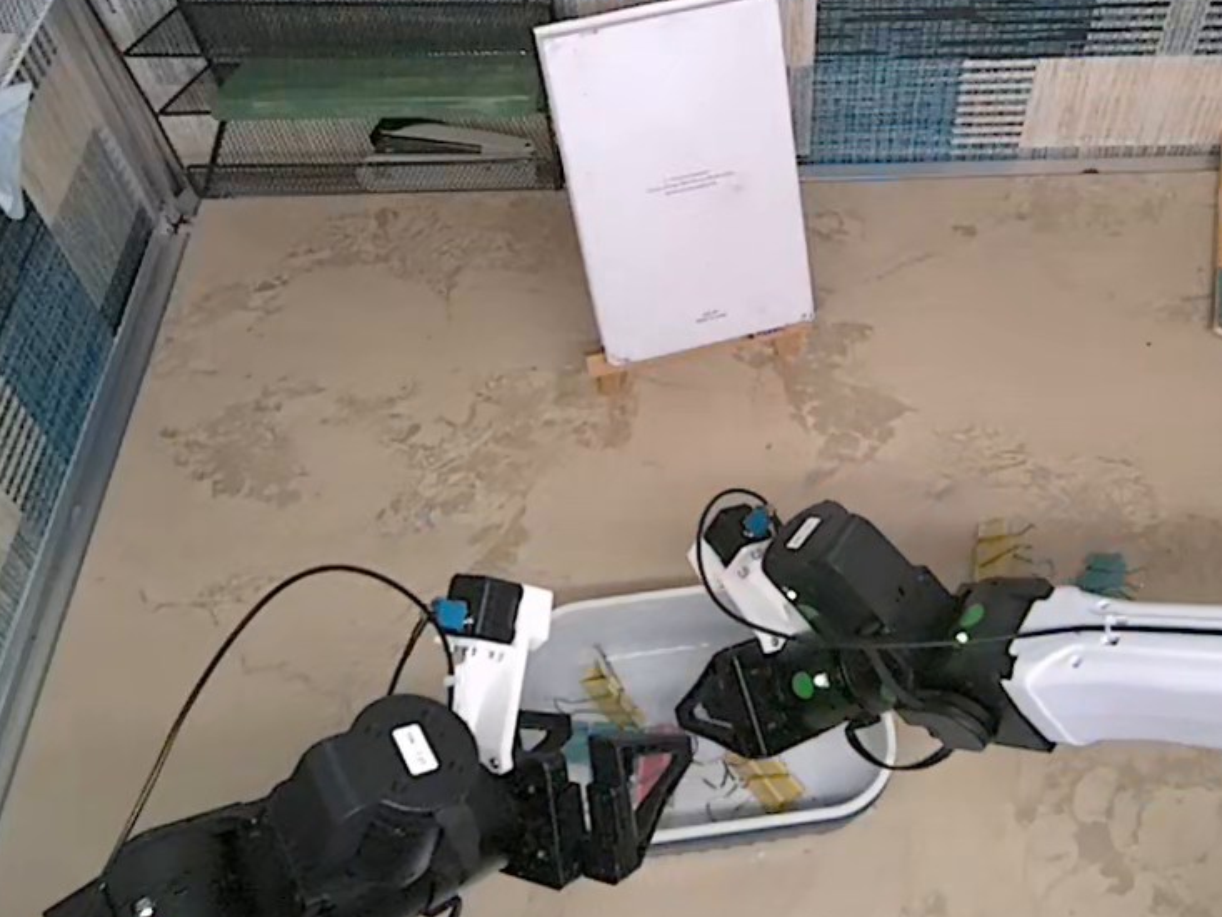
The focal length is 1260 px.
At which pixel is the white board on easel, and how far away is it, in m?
(689, 205), 0.959 m
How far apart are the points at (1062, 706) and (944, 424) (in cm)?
46.1
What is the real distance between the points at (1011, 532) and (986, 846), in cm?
22.7
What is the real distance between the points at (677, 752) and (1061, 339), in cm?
57.1
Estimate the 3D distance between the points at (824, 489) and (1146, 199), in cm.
44.8
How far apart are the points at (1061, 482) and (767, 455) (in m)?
0.237
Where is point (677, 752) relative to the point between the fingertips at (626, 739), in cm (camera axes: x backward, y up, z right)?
4.4, 0.8, 3.1
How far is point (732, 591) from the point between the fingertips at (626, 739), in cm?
12.1
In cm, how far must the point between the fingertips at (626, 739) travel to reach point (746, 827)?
12.8
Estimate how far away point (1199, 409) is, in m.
1.049
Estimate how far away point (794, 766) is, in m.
0.855
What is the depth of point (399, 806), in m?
0.502
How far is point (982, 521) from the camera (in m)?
0.993
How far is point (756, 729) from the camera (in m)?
0.736
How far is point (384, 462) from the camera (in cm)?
103.9
